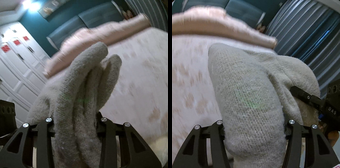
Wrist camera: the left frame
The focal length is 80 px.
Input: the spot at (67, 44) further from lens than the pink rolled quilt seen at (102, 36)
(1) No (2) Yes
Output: (2)
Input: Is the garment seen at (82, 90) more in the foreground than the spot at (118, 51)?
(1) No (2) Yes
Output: (2)
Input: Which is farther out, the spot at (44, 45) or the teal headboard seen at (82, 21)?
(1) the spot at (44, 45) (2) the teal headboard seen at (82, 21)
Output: (1)
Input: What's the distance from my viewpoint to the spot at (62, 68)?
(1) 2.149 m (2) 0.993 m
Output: (2)
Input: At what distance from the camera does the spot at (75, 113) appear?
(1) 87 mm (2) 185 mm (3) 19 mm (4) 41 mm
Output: (1)
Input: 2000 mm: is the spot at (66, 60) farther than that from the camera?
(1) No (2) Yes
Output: (1)
